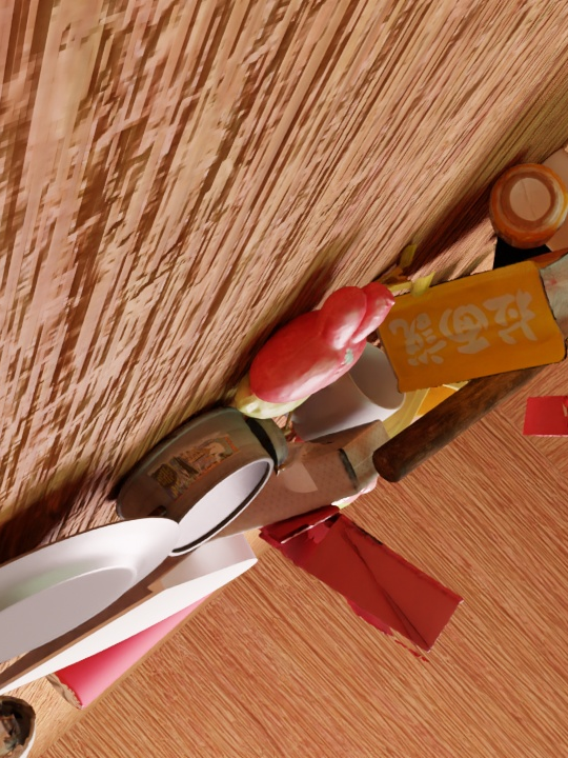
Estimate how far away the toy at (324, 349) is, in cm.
60.2
